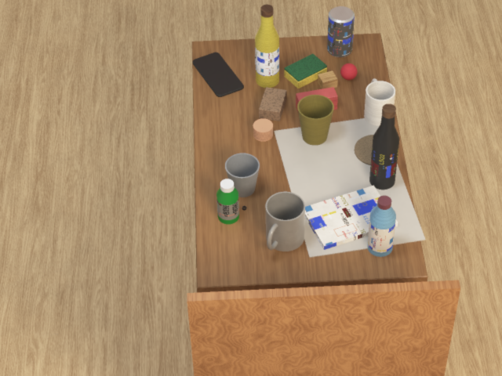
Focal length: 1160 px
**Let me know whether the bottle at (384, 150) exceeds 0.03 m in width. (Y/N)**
Y

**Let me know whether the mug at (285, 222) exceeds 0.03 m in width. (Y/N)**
Y

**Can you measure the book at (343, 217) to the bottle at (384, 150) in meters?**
0.18 m

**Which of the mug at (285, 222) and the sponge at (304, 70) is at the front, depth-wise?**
the mug

